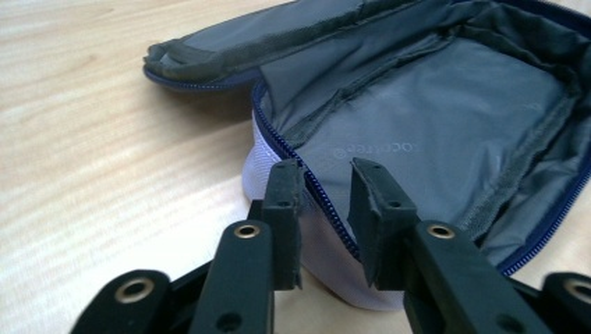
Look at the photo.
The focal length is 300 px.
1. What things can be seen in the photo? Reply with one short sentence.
An open zippered bag with a grey lining sits on a table, with black gripper fingers in front of it.
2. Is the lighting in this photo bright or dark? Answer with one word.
Bright
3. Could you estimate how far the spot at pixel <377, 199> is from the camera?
76 millimetres
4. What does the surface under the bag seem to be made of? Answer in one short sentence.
It seems to be made of light wood, or something with a wood-grain finish.
